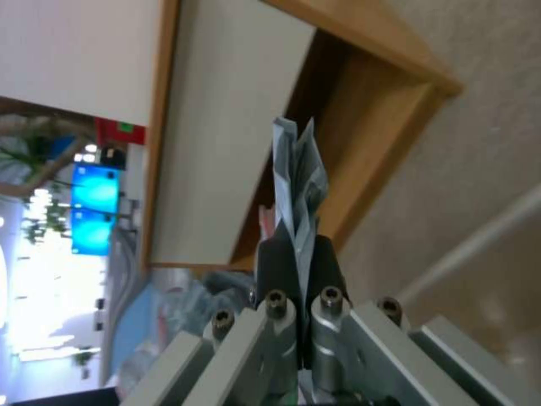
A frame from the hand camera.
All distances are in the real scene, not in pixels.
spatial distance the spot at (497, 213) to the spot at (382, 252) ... 210 millimetres
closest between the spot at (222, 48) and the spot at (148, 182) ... The spot at (222, 48)
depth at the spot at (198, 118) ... 364 millimetres
